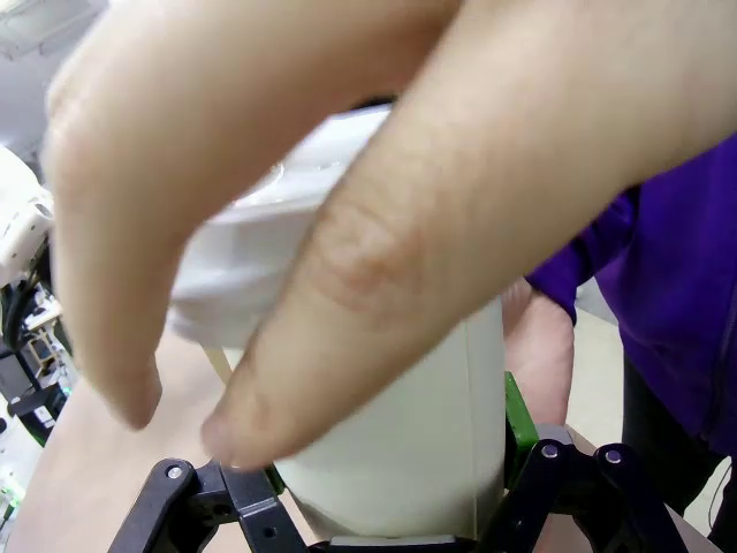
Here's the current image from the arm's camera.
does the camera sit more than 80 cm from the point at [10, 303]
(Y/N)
N.
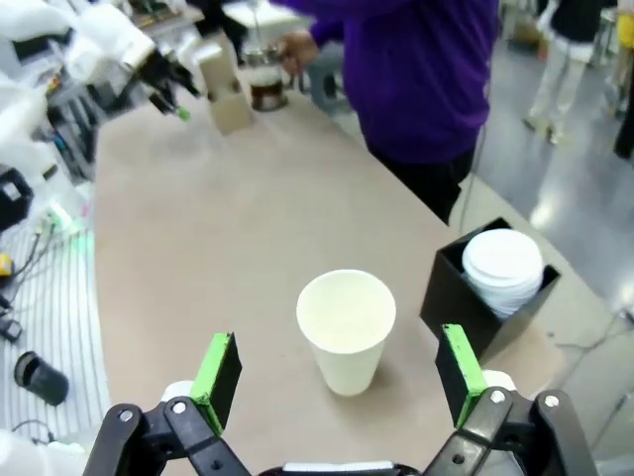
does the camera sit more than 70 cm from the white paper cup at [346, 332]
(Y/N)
N.
